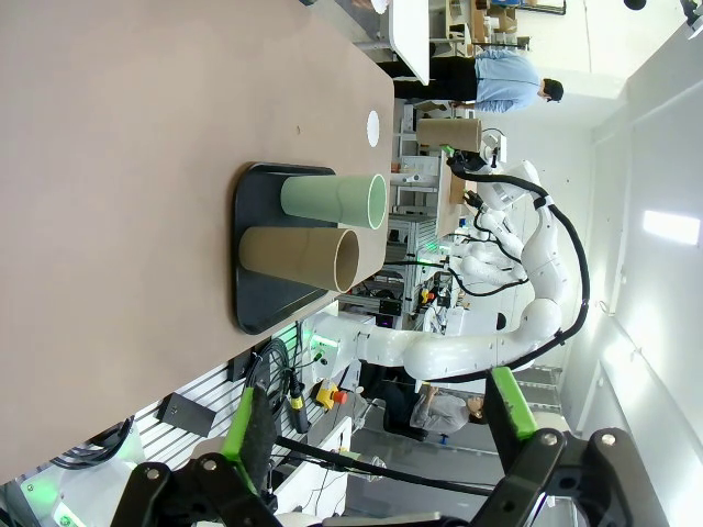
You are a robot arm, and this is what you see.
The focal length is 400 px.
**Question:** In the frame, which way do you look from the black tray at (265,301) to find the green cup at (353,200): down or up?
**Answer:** up

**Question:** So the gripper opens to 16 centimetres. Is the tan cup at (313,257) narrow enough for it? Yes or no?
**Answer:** Yes.

